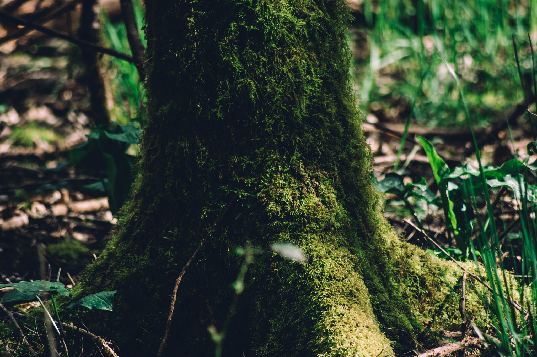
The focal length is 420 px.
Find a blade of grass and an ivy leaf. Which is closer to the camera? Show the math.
Blade of grass: at (410, 118), depth ≈ 79.8 cm
Ivy leaf: at (95, 301), depth ≈ 54.3 cm
Comparison: 54.3 < 79.8
Closer: ivy leaf
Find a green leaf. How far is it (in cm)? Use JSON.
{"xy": [440, 180], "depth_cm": 71.9}
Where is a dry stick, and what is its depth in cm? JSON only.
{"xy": [462, 267], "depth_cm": 56.1}
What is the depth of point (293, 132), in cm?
58.6
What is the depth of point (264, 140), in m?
0.584
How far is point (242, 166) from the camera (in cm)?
58.6
